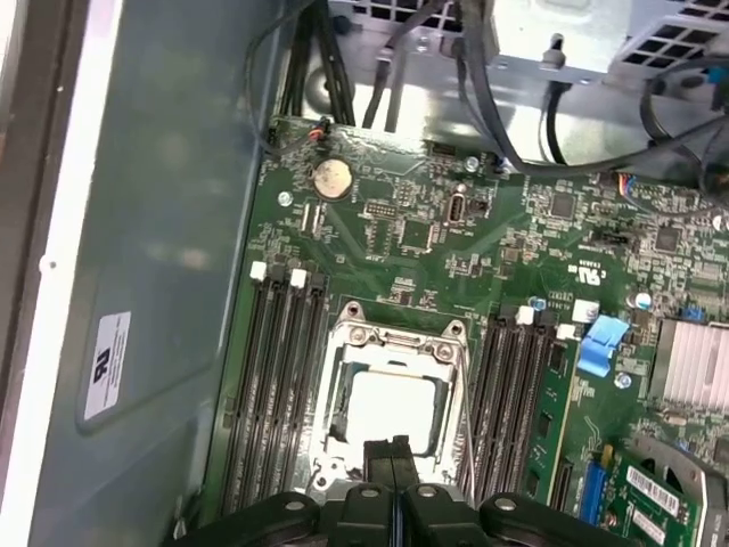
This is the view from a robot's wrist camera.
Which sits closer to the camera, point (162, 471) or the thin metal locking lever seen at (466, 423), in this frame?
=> point (162, 471)
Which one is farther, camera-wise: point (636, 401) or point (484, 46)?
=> point (636, 401)
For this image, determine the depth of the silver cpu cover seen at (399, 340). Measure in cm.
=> roughly 23 centimetres
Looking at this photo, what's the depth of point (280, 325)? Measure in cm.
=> roughly 24 centimetres
